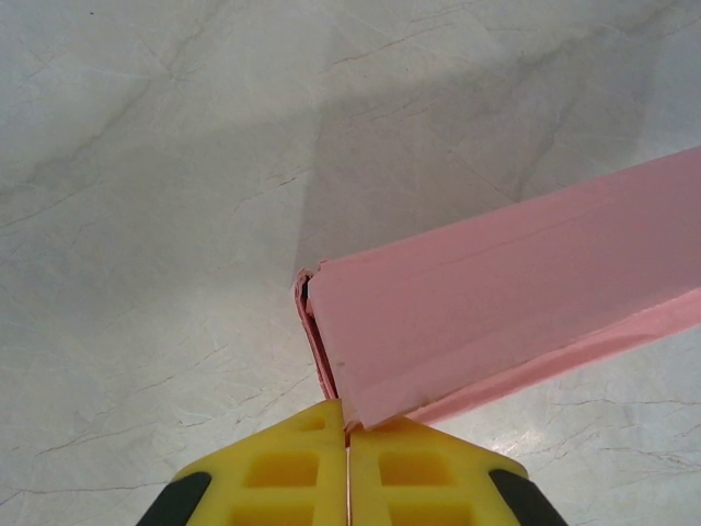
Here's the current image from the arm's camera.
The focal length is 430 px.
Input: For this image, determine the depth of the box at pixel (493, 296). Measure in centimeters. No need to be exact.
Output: Approximately 9 cm
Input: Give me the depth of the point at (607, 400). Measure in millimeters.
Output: Approximately 215 mm
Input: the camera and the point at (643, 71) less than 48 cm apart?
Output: Yes
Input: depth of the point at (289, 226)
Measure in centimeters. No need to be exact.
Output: Approximately 20 cm
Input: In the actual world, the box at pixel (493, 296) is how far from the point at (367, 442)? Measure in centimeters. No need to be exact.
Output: Approximately 4 cm
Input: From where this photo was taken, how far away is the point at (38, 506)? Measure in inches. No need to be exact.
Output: Approximately 7 in
